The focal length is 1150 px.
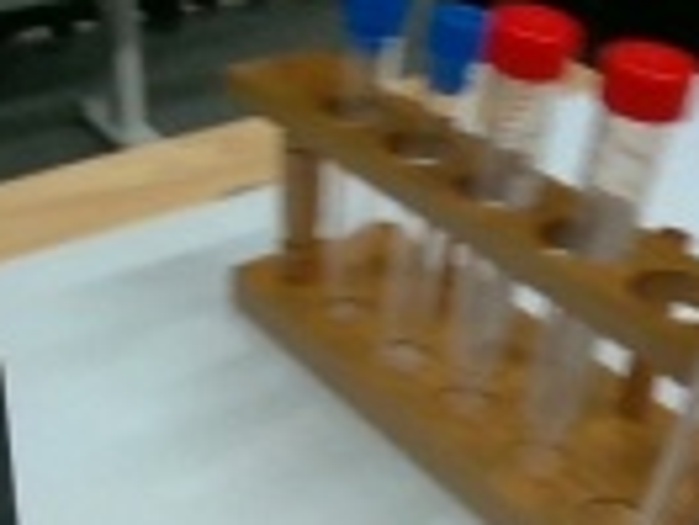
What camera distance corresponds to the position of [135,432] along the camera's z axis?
0.341 meters

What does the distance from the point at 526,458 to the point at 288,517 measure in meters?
0.067

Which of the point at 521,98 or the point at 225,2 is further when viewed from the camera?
the point at 225,2

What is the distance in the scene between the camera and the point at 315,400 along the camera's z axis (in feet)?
1.171

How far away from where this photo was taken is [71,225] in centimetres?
48.7

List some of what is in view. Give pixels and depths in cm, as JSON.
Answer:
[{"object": "wooden rack", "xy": [622, 448], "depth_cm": 31.7}]

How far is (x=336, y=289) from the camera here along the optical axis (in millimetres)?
378

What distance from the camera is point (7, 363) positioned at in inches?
14.53

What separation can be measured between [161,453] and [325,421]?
5.0 centimetres

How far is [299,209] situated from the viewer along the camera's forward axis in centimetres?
37.5

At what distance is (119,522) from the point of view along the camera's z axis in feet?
1.011

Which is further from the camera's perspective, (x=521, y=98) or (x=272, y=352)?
(x=272, y=352)

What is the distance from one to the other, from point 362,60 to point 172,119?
1.777 meters

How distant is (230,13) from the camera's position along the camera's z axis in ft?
8.362

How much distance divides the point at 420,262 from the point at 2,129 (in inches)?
69.29

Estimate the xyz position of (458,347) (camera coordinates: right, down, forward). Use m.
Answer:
(0.031, 0.024, 0.326)

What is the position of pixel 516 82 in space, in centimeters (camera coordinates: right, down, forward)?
(3.8, -4.1, 26.6)

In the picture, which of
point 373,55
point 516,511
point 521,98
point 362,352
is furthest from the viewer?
point 362,352
